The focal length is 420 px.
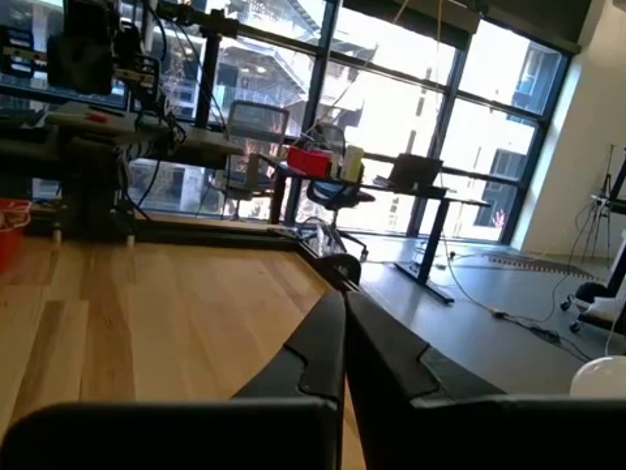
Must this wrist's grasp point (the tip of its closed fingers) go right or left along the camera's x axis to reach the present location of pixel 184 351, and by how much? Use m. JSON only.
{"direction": "left", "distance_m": 0.145}

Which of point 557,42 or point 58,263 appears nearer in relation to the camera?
point 58,263

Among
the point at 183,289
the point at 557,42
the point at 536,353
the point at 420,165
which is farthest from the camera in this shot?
the point at 557,42

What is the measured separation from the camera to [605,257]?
5.568 metres

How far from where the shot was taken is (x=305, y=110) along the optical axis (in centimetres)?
381.1

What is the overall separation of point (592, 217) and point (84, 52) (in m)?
6.202

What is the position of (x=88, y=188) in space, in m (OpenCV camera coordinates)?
(-0.361, -0.074, 0.670)

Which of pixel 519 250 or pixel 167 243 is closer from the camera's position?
pixel 167 243

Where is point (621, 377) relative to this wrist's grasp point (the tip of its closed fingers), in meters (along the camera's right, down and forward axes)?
(0.179, 0.068, 0.148)

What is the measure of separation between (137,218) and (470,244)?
16.017 feet

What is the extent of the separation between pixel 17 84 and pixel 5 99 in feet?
0.447

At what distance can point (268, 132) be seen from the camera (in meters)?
3.422

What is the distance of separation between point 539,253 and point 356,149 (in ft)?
12.605

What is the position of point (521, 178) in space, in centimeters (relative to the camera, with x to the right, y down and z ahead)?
(254.3, -69.4, 518.7)

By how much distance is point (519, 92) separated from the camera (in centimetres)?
478.4

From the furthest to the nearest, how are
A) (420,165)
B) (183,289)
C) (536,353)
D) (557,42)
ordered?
(557,42), (420,165), (536,353), (183,289)

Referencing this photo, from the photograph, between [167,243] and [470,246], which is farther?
[470,246]

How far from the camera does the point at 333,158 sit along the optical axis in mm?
2616

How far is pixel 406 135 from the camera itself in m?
4.355

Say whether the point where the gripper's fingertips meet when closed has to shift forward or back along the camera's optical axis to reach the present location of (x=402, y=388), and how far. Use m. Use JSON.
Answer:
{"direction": "back", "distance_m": 0.049}

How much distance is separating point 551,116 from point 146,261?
5.520 metres

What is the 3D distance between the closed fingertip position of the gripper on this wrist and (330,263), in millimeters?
646

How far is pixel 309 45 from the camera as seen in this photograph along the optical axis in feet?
11.965

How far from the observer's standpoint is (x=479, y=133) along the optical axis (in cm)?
476.4

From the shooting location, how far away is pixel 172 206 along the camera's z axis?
334.6 cm

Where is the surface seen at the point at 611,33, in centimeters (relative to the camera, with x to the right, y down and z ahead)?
(332.6, -225.2, 472.4)

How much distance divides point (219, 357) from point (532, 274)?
4.673m
